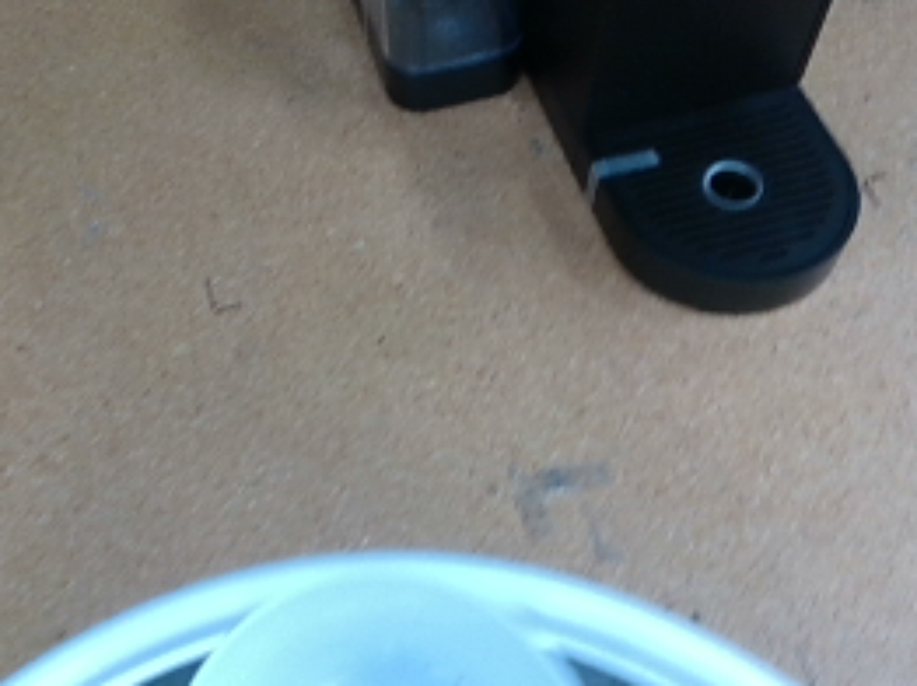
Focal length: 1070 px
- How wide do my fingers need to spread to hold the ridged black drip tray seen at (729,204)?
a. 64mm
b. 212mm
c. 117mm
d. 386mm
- c
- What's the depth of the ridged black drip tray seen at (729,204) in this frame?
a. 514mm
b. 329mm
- a
